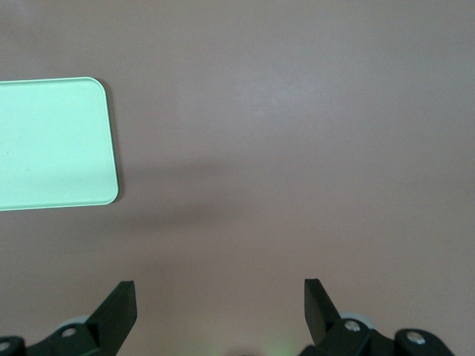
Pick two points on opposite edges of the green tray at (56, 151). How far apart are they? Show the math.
Actual size: about 26.7 cm
Edge pixels: (52, 79), (59, 206)
Apparent size = sqrt((59 - 52)^2 + (206 - 79)^2) = 127 px
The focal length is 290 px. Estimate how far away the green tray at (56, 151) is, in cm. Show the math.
Distance = focal length * actual size / apparent size = 290 * 26.7 / 127 = 61.0 cm
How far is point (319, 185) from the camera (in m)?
0.631
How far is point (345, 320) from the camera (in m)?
0.108
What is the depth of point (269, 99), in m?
0.594
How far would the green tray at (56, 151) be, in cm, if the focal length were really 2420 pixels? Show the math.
Distance = focal length * actual size / apparent size = 2420 * 26.7 / 127 = 508.8 cm
